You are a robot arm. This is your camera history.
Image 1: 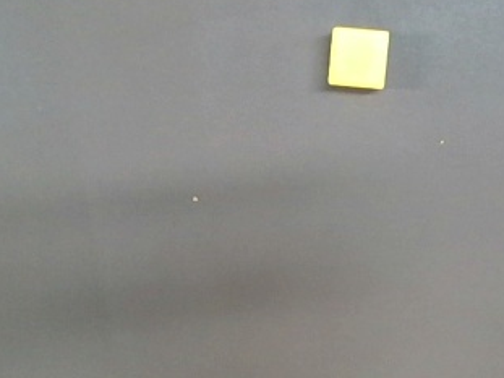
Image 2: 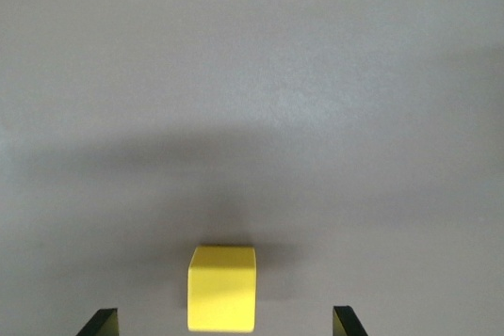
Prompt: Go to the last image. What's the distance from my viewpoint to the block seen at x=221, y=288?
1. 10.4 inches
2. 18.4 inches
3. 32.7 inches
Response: 1. 10.4 inches

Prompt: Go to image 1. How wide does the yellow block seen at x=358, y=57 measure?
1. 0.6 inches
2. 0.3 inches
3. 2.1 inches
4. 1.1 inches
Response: 3. 2.1 inches

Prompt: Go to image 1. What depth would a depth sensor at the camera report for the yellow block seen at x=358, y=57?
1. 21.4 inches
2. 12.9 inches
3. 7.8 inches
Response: 1. 21.4 inches

